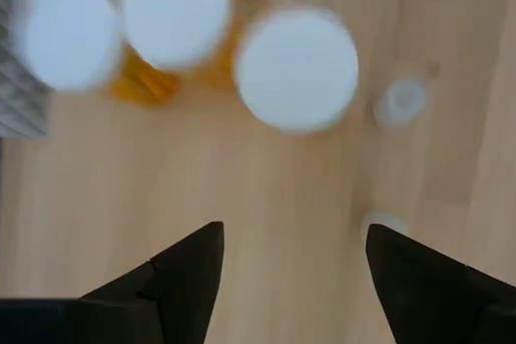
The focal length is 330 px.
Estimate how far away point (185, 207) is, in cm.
19.6
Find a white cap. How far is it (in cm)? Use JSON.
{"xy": [176, 29], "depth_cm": 13.1}
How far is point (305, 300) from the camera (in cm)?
18.9
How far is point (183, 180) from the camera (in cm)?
19.5
